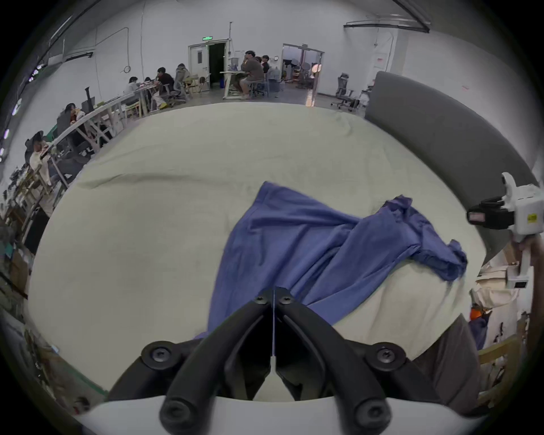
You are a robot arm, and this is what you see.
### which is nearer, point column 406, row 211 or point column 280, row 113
That would be point column 406, row 211.

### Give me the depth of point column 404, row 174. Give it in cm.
Point column 404, row 174 sits about 50.8cm away.

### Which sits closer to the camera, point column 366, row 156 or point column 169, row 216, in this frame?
That's point column 169, row 216.

